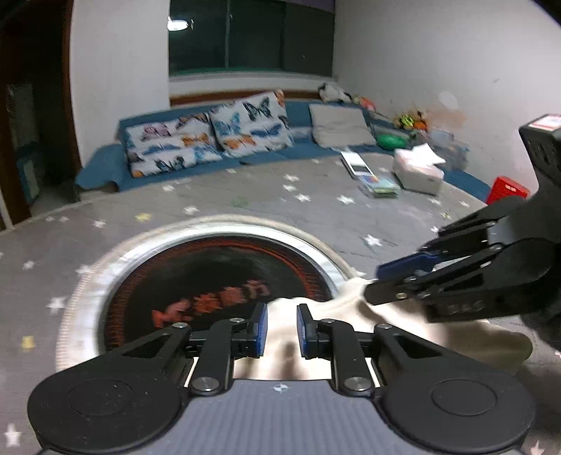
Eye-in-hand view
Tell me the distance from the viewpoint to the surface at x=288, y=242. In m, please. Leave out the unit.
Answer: 0.321
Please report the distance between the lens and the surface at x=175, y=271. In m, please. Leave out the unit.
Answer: 0.268
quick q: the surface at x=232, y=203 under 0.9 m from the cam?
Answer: yep
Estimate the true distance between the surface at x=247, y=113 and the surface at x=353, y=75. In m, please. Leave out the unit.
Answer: 1.653
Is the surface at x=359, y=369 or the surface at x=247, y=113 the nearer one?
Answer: surface at x=359, y=369
